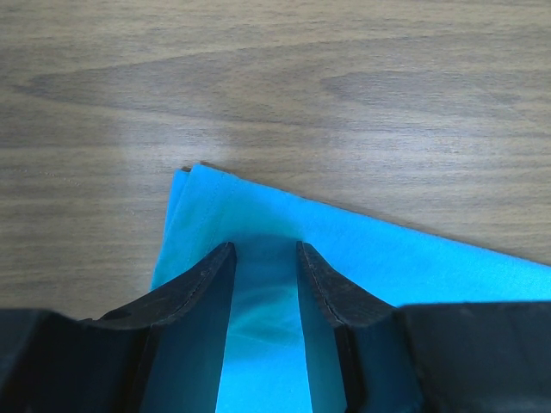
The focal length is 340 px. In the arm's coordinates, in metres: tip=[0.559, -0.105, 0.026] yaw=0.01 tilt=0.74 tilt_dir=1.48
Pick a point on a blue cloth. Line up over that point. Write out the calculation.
Blue cloth: pixel (405, 266)
Going straight down, the gripper lands at: (264, 246)
Offset right in the image ≈ 0.067 m
Offset up in the image ≈ -0.012 m
Image right, in the arm's axes = (cos(yaw), sin(yaw)) = (cos(0.01), sin(0.01)) = (1.000, 0.010)
Image up, in the arm's axes = (-sin(yaw), cos(yaw)) = (-0.010, 1.000)
Move = offset right × image right + offset up × image up = 0.067 × (1.000, 0.010) + (-0.012) × (-0.010, 1.000) = (0.067, -0.011) m
New position = tip + move = (0.559, -0.105) + (0.067, -0.011) = (0.626, -0.116) m
Distance to move = √(0.067² + (-0.011)²) = 0.068 m
Already lined up (within 0.02 m)? 0.068 ≥ 0.02, so no
